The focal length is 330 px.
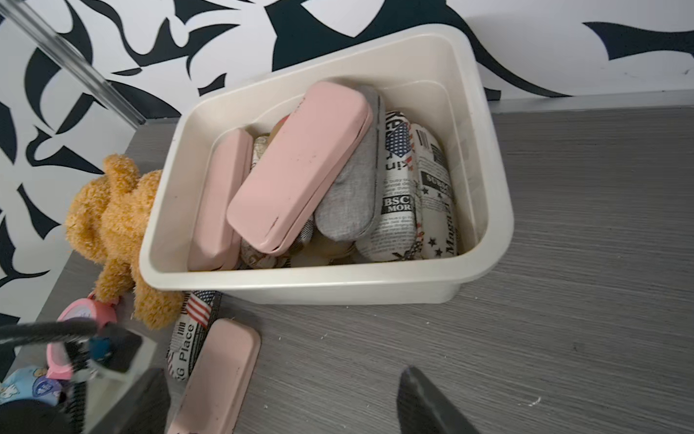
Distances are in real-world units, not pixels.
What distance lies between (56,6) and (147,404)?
728 millimetres

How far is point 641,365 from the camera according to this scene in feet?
1.09

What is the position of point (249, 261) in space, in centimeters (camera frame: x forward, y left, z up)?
(33.5, 10.4, -4.3)

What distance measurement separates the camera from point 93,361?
0.25 m

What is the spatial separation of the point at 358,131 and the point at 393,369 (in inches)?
9.39

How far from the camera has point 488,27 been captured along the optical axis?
1.359 ft

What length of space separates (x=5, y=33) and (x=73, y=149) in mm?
224

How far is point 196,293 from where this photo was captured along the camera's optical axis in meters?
0.43

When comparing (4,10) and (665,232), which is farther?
(4,10)

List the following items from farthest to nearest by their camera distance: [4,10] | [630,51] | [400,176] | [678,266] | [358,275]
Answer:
[4,10] → [630,51] → [678,266] → [400,176] → [358,275]

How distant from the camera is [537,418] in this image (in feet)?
1.09

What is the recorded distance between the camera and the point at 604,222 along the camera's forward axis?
38.6 cm

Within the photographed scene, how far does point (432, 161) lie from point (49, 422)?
363mm

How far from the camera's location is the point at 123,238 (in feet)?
1.49

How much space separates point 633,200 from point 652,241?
4.1 centimetres

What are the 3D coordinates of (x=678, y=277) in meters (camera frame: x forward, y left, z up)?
(0.354, -0.290, -0.048)

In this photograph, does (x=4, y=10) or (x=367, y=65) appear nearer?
(x=367, y=65)

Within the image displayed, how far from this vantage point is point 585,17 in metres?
0.39

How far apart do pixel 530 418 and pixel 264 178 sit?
1.021 feet

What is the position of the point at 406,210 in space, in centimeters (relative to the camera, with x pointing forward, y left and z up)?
(30.7, -5.0, 0.7)

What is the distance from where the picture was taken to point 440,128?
0.39 meters

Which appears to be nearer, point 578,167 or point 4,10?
point 578,167

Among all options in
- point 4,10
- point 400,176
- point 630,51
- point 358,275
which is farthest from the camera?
point 4,10
